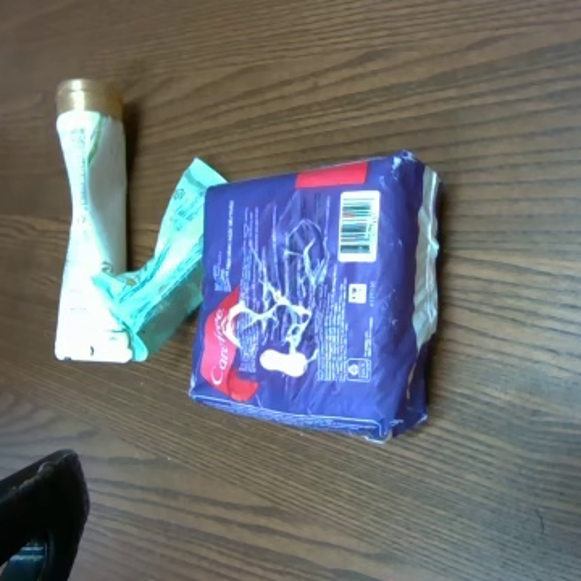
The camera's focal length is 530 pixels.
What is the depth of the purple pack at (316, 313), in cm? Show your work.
True size ≈ 12.2 cm
Endpoints: (307, 426), (328, 169)
Size in pixels = √((328 - 307)² + (426 - 169)²) = 258 px
Depth = focal length × true size / size in pixels = 530 × 12.2 / 258 = 25.1 cm
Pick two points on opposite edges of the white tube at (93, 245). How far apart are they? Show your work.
True size ≈ 21.1 cm
Endpoints: (93, 81), (93, 360)
Size in pixels = 360 - 81 = 279 px
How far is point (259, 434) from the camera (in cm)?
32.6
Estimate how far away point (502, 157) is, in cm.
27.3
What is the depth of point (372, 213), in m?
0.24
